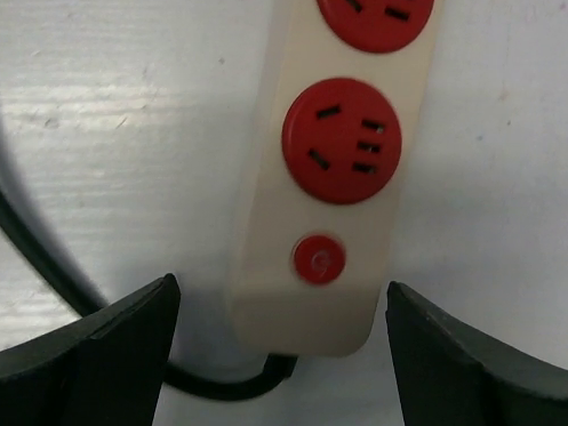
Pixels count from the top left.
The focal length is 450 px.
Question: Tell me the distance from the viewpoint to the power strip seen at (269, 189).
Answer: roughly 12.8 cm

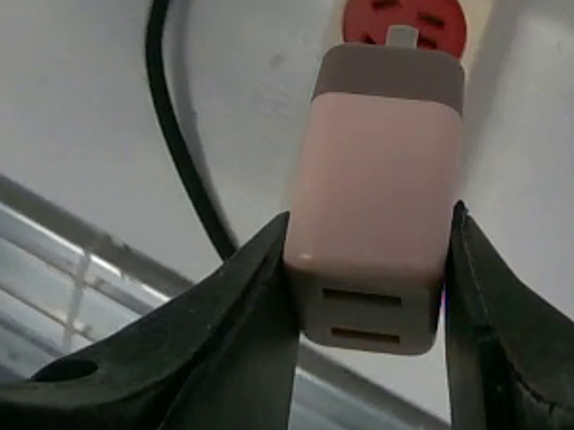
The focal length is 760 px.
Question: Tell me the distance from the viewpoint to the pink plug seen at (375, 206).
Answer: roughly 12.0 cm

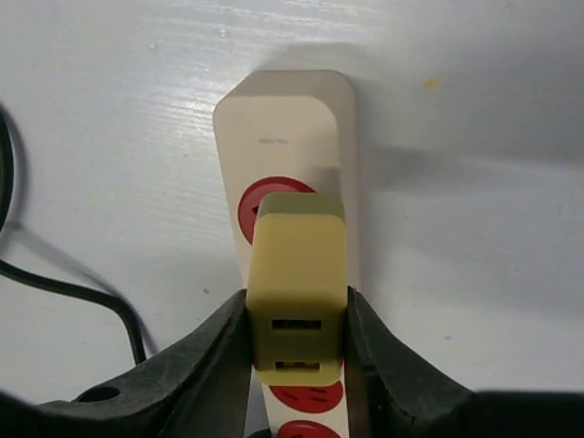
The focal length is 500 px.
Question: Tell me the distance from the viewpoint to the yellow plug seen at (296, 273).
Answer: roughly 13.0 cm

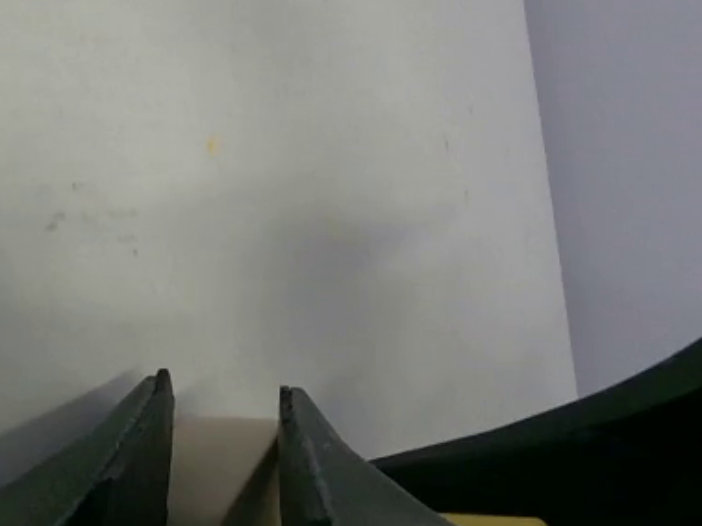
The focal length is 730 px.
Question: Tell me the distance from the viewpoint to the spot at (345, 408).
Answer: roughly 24.2 cm

